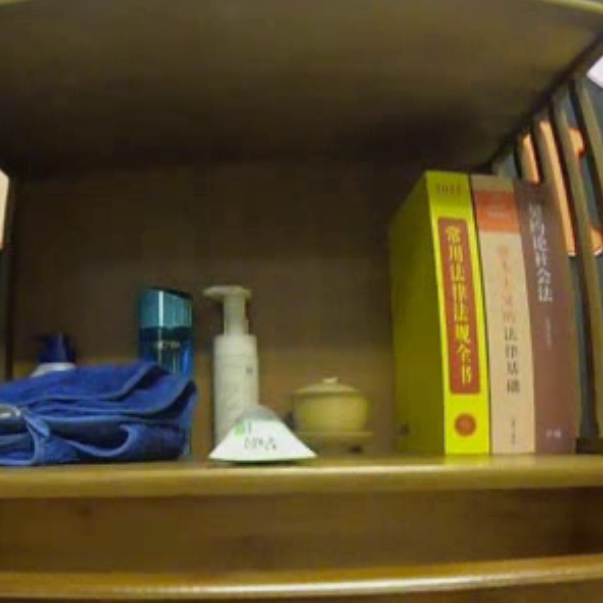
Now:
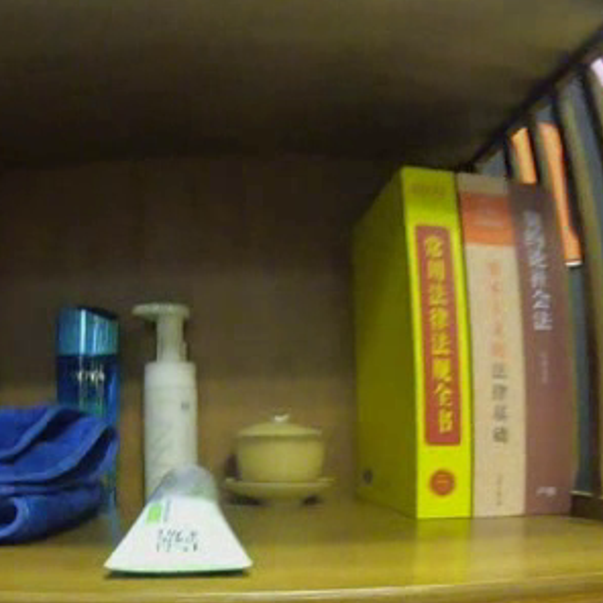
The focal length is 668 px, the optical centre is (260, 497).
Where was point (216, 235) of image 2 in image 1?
[272, 228]
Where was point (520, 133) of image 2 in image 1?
[526, 138]
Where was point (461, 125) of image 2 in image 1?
[476, 132]
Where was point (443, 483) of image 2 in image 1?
[466, 425]
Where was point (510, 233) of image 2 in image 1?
[516, 222]
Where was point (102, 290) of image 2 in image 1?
[176, 274]
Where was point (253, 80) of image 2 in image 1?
[301, 98]
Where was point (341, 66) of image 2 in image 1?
[373, 86]
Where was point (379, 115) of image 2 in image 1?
[405, 123]
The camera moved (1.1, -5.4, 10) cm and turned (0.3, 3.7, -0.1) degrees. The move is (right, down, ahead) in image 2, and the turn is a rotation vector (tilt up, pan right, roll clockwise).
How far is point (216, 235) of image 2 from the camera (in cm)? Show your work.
In image 1: (272, 228)
Lens distortion: too large to triangulate
Depth by eye ≈ 58.4 cm
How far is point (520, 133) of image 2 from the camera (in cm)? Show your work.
In image 1: (526, 138)
Lens distortion: too large to triangulate
Depth by eye ≈ 47.2 cm
